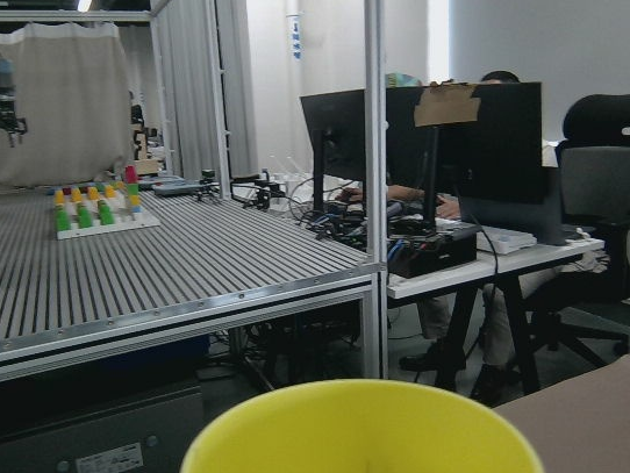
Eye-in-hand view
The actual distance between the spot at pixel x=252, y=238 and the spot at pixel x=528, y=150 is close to 0.75 metres.
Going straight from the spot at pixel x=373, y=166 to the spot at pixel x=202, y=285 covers 0.43 metres.
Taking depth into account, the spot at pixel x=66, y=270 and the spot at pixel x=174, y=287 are 0.37 metres apart.
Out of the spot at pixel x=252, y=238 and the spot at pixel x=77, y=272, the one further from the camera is the spot at pixel x=252, y=238.
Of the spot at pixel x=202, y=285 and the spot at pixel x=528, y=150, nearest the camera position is the spot at pixel x=202, y=285.
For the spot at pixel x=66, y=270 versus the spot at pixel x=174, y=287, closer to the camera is the spot at pixel x=174, y=287.
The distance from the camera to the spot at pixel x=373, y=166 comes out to 0.99 metres.
